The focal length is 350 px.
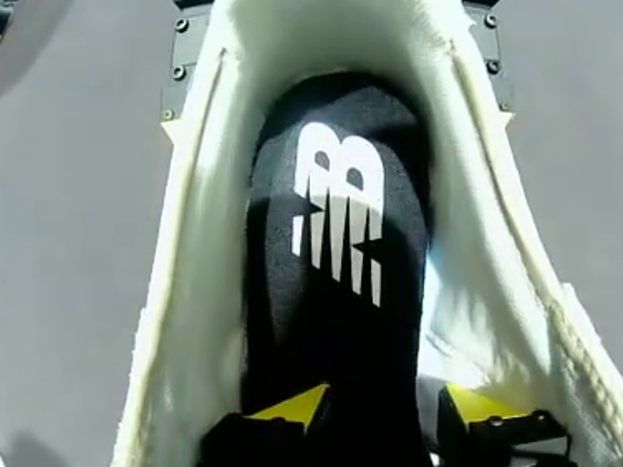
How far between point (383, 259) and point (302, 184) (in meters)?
0.035

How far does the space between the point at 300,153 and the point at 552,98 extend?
146mm

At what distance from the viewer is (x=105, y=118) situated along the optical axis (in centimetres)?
18.0

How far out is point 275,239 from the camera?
0.365ft

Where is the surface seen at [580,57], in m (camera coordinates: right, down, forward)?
(0.158, -0.117, 0.150)

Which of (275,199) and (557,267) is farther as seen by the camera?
(557,267)

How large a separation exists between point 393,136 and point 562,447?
10.2 centimetres

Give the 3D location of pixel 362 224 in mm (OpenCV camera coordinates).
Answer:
(16, -3, 108)

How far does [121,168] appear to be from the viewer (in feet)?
0.568

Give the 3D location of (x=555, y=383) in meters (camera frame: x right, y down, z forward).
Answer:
(0.054, 0.034, 0.059)

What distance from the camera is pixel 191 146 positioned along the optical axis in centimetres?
7.2

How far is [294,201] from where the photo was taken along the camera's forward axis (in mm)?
111

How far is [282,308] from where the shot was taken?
109 mm

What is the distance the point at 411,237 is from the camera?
10.6 cm

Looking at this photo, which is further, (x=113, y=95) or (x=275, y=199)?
(x=113, y=95)

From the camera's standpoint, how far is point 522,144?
14.9 centimetres

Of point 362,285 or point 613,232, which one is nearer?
point 362,285

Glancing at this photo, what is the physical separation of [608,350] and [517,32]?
0.630 ft

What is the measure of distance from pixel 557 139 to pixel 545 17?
94 mm

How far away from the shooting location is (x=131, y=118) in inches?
6.95

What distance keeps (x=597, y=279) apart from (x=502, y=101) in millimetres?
111

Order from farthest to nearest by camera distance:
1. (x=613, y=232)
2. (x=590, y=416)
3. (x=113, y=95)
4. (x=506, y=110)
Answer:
(x=113, y=95), (x=613, y=232), (x=506, y=110), (x=590, y=416)

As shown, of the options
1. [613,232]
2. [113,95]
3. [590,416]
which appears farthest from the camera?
[113,95]
